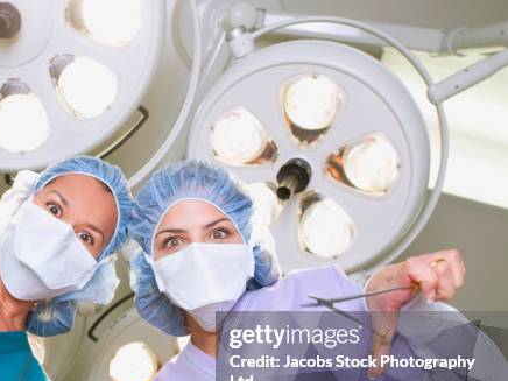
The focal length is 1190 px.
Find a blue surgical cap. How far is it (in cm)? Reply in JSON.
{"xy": [153, 212], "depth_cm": 176.0}
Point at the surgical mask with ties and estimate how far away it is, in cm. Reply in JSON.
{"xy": [205, 279], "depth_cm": 168.7}
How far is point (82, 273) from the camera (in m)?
1.742
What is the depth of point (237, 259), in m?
1.713
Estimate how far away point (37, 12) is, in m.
1.895
